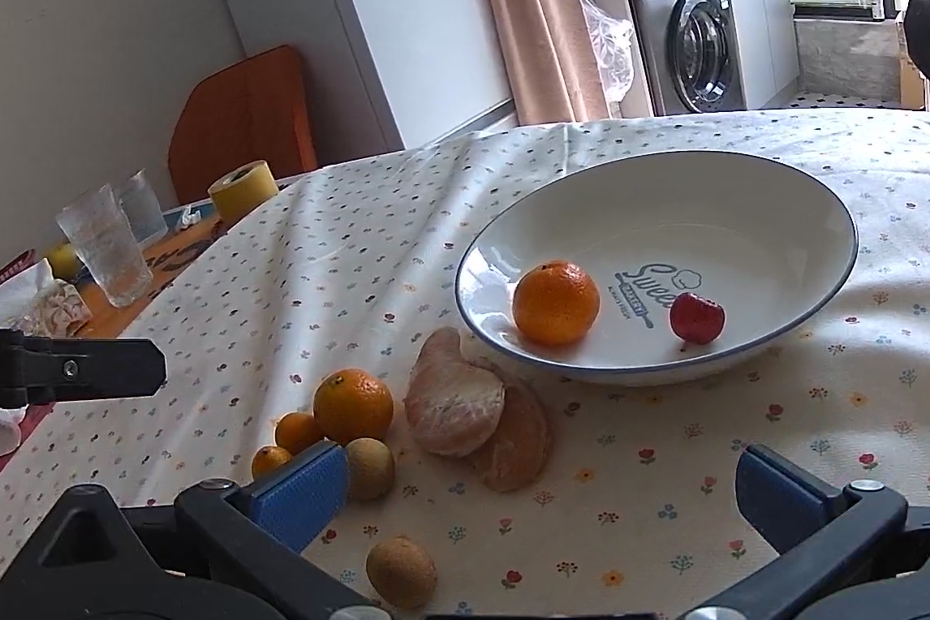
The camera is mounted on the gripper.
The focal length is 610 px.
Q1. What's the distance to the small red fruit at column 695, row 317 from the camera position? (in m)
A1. 0.27 metres

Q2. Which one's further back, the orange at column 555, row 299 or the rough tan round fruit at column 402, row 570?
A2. the orange

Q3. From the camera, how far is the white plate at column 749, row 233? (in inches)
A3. 13 inches

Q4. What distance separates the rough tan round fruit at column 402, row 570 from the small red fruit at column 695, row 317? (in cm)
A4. 16 centimetres

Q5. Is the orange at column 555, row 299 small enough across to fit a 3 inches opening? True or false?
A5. true

